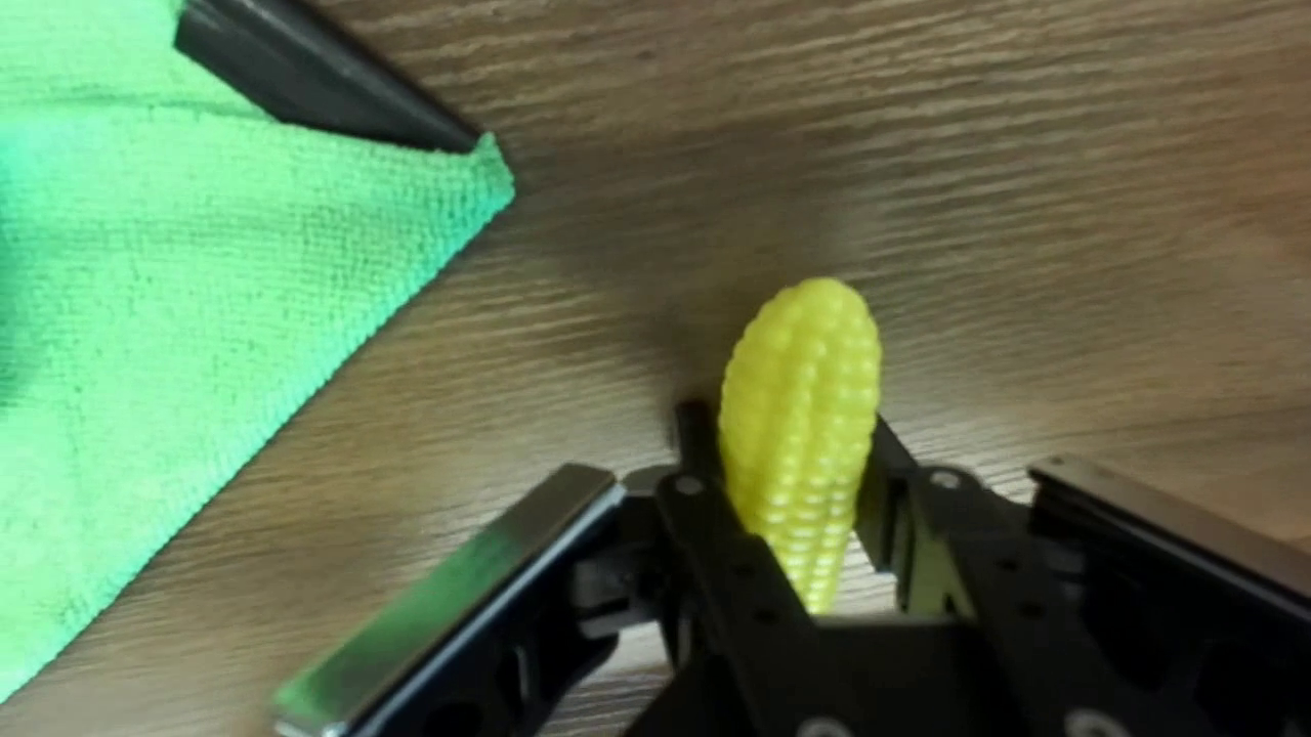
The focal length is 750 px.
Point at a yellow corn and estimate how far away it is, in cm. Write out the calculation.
Position in the image: (799, 402)
Edges: (719, 424), (867, 455)
Size in pixels = √((867 − 719)² + (455 − 424)²) = 151 px
Real size ≈ 2.9 cm
Distance = focal length × real size ÷ size in pixels = 750 × 2.9 ÷ 151 = 14.4 cm
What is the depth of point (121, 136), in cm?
14.0
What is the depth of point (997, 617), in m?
0.087
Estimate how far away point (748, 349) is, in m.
0.145
